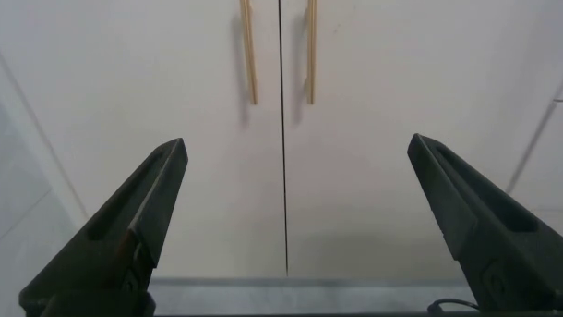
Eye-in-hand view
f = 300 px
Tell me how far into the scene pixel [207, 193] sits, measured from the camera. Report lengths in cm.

I'd say 55 centimeters.

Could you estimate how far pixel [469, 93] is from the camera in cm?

It's about 44 centimeters away.

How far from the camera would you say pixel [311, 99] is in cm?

I'd estimate 42 centimeters.

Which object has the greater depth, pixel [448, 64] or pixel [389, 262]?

Pixel [389, 262].

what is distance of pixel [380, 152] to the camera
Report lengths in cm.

About 50 centimeters.

